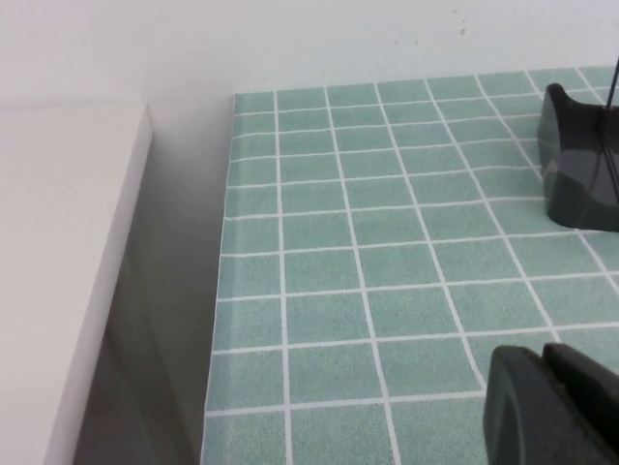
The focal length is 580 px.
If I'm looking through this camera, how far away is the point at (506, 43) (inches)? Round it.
22 inches
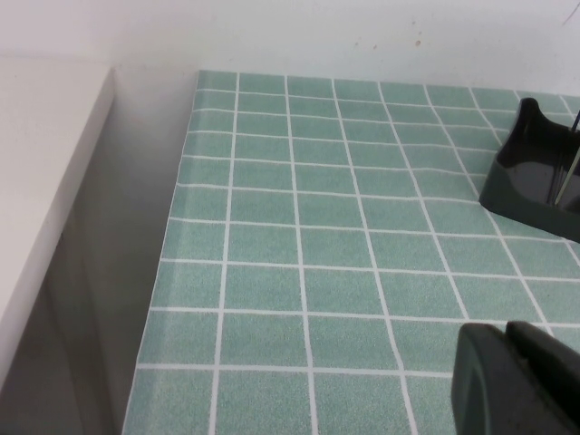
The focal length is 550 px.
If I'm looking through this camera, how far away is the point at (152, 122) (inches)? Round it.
24 inches
